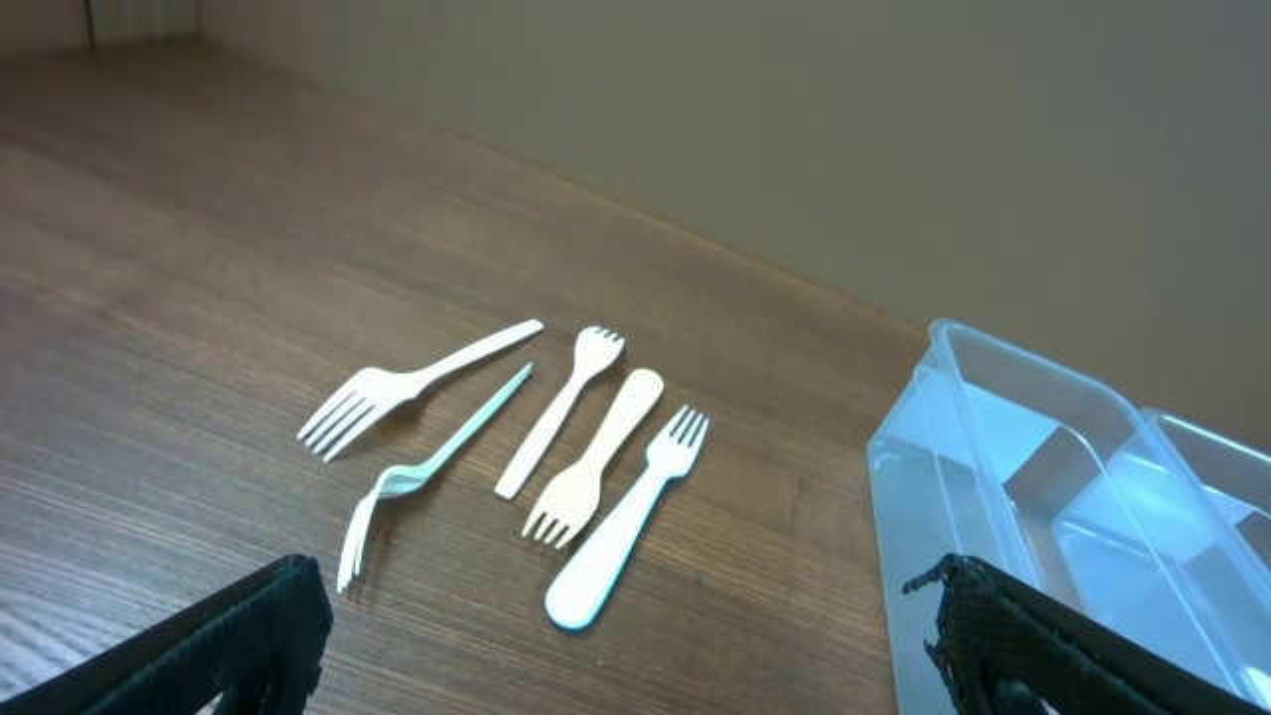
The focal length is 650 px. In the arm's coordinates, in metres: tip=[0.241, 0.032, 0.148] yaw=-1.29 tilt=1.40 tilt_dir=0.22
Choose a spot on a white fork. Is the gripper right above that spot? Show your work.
White fork: at (378, 388)
Where the gripper would land: below the image
Error right in the image ≈ -0.081 m
Error up in the image ≈ 0.189 m
Image right, in the arm's axes = (cos(yaw), sin(yaw)) = (cos(-1.29), sin(-1.29)) = (0.277, -0.961)
Image up, in the arm's axes = (-sin(yaw), cos(yaw)) = (0.961, 0.277)
Move = error right × image right + error up × image up = -0.081 × (0.277, -0.961) + 0.189 × (0.961, 0.277) = (0.159, 0.130) m
Target = tip + move = (0.241, 0.032) + (0.159, 0.130) = (0.400, 0.162) m
Length of the move = √(0.159² + 0.130²) = 0.205 m
Lined up (within 0.02 m)? 0.205 ≥ 0.02, so no
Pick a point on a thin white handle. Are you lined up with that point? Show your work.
Thin white handle: at (580, 588)
Where the gripper would land: below the image
Error right in the image ≈ 0.030 m
Error up in the image ≈ 0.108 m
Image right, in the arm's axes = (cos(yaw), sin(yaw)) = (cos(-1.29), sin(-1.29)) = (0.277, -0.961)
Image up, in the arm's axes = (-sin(yaw), cos(yaw)) = (0.961, 0.277)
Move = error right × image right + error up × image up = 0.030 × (0.277, -0.961) + 0.108 × (0.961, 0.277) = (0.112, 0.001) m
Target = tip + move = (0.241, 0.032) + (0.112, 0.001) = (0.353, 0.033) m
Length of the move = √(0.112² + 0.001²) = 0.112 m
Lined up (within 0.02 m)? 0.112 ≥ 0.02, so no
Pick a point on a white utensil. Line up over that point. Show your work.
White utensil: at (598, 348)
Where the gripper would land: below the image
Error right in the image ≈ 0.028 m
Error up in the image ≈ 0.278 m
Image right, in the arm's axes = (cos(yaw), sin(yaw)) = (cos(-1.29), sin(-1.29)) = (0.277, -0.961)
Image up, in the arm's axes = (-sin(yaw), cos(yaw)) = (0.961, 0.277)
Move = error right × image right + error up × image up = 0.028 × (0.277, -0.961) + 0.278 × (0.961, 0.277) = (0.275, 0.050) m
Target = tip + move = (0.241, 0.032) + (0.275, 0.050) = (0.516, 0.082) m
Length of the move = √(0.275² + 0.050²) = 0.280 m
Lined up already (within 0.02 m)? 0.280 ≥ 0.02, so no
